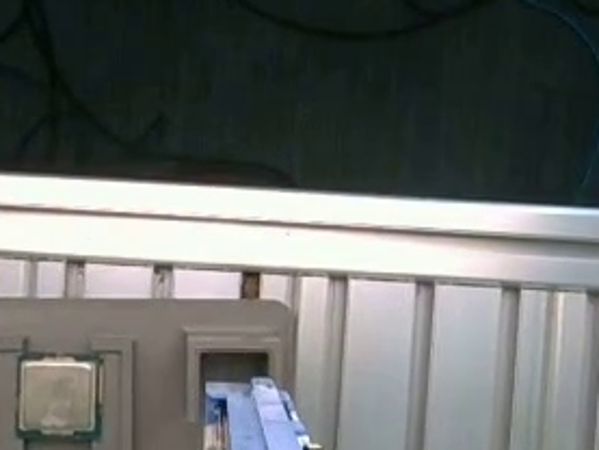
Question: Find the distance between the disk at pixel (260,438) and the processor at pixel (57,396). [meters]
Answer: 0.197 meters

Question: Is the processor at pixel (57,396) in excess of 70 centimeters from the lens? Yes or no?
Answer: no

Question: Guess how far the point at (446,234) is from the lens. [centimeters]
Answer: 40.0 centimeters

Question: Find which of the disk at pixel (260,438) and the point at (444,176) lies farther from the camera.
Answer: the point at (444,176)

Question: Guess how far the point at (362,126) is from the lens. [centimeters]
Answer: 124.9 centimeters

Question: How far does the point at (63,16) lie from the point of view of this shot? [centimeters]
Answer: 119.7 centimeters

